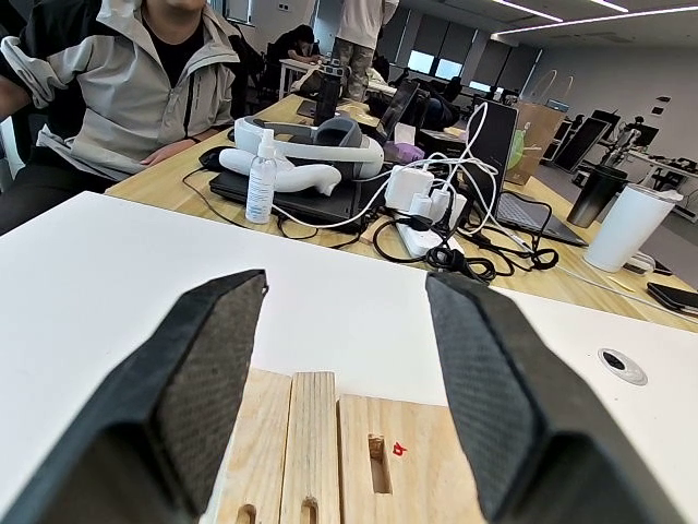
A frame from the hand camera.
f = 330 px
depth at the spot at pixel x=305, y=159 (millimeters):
614
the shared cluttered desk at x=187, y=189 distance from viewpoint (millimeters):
572
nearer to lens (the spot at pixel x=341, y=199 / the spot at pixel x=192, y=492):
spot at pixel x=192, y=492
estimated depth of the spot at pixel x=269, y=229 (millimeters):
514
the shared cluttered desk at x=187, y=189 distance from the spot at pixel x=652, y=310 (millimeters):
850
